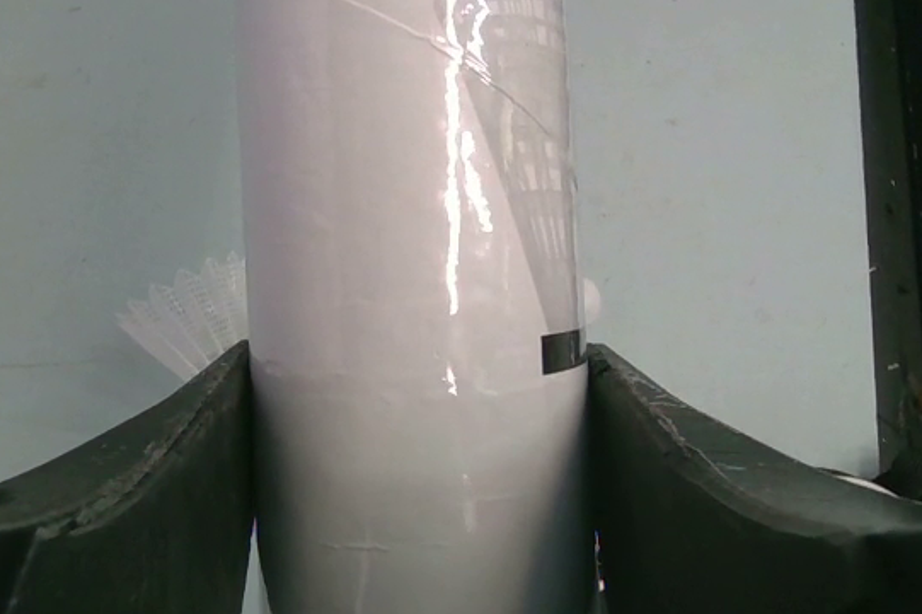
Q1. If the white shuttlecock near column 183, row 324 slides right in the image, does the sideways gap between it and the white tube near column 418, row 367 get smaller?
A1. yes

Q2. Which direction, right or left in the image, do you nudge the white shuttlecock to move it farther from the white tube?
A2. left

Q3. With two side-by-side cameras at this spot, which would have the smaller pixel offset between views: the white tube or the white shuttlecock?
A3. the white shuttlecock

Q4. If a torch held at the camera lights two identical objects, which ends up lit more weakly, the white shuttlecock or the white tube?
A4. the white shuttlecock

